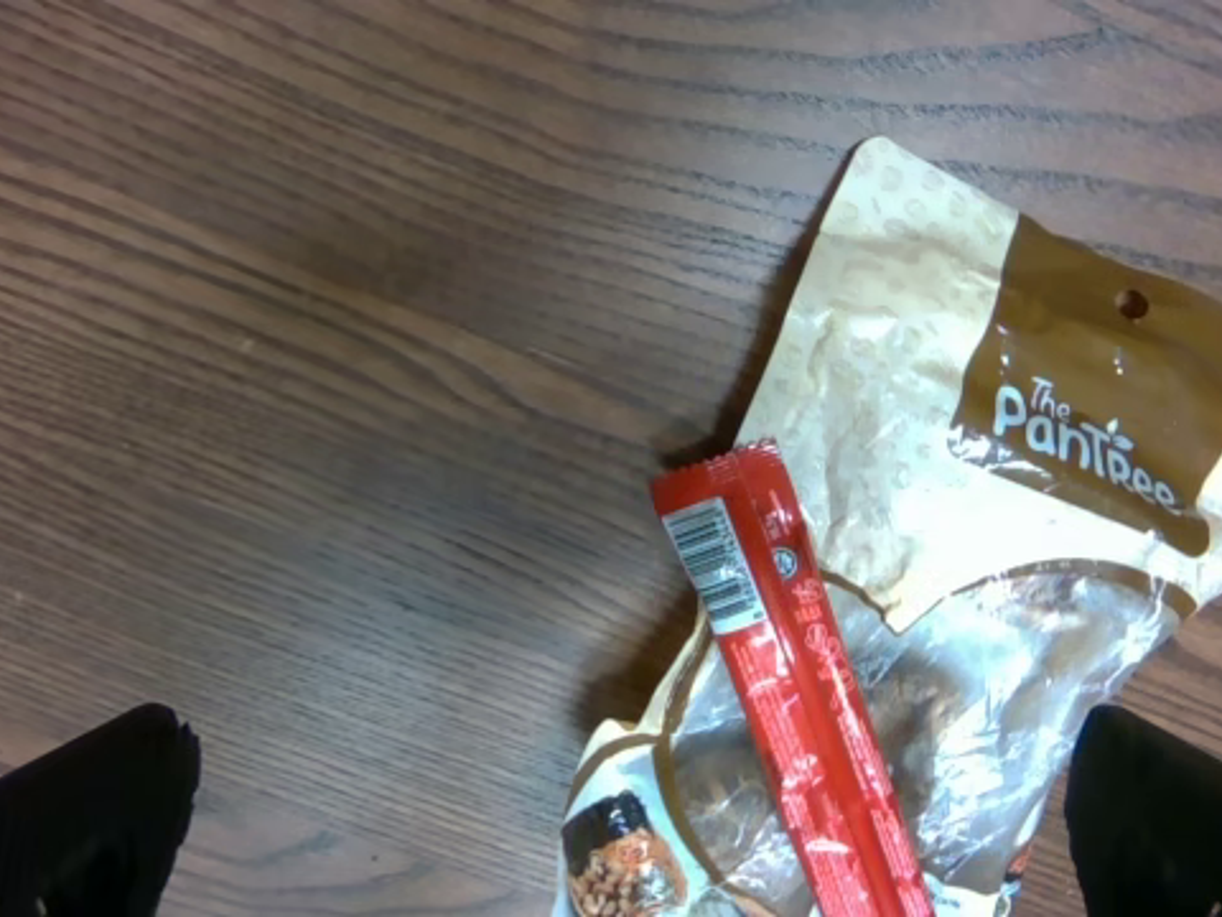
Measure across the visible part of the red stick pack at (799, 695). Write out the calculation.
Real size ≈ 2.7 cm
Edges: (746, 717), (850, 675)
Apparent size = √((850 − 746)² + (717 − 675)²) = 112 px
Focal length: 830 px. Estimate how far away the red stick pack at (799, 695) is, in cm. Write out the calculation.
Depth = focal length × real size ÷ apparent size = 830 × 2.7 ÷ 112 = 20.0 cm
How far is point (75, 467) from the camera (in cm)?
21.9
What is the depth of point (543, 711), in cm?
24.0
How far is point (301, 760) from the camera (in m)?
0.245
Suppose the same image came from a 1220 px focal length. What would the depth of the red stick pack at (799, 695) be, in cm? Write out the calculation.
Depth = focal length × real size ÷ apparent size = 1220 × 2.7 ÷ 112 = 29.4 cm
